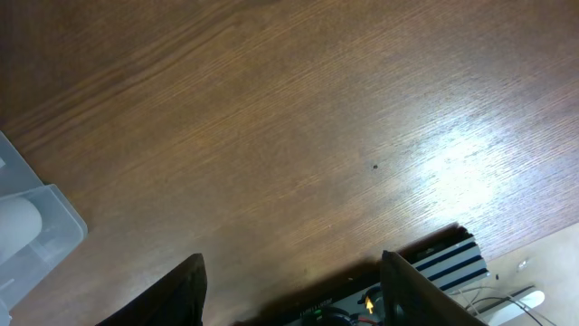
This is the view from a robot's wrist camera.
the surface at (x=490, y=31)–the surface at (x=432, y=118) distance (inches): 4
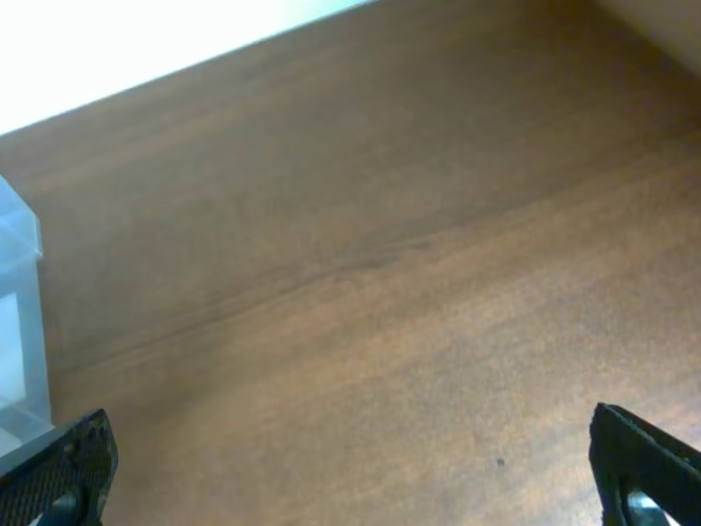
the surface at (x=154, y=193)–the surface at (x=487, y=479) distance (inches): 18
